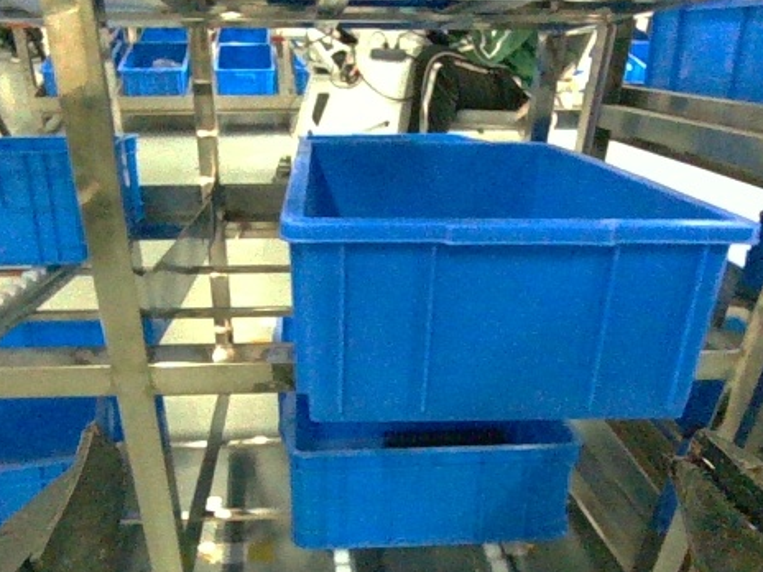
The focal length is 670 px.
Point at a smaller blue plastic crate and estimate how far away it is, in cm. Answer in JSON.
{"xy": [374, 485], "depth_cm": 94.3}
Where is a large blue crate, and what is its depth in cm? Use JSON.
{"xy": [480, 280], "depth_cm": 49.2}
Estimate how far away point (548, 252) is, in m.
0.485
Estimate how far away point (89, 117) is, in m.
0.532
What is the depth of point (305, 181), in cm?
60.7
